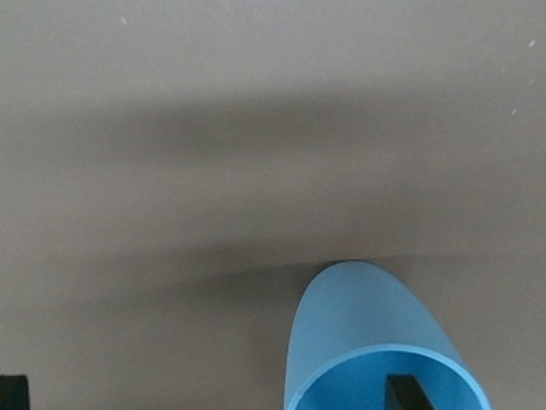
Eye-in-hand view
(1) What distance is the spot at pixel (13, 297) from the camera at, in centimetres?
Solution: Around 32.6 cm
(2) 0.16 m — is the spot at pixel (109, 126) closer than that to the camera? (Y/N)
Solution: N
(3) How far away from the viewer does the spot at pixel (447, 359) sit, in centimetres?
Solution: Around 22.1 cm
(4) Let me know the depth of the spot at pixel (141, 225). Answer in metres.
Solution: Around 0.313 m
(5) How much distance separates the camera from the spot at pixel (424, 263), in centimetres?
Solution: Around 32.3 cm
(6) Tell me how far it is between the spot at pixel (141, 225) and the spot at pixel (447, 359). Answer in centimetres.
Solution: Around 16.6 cm
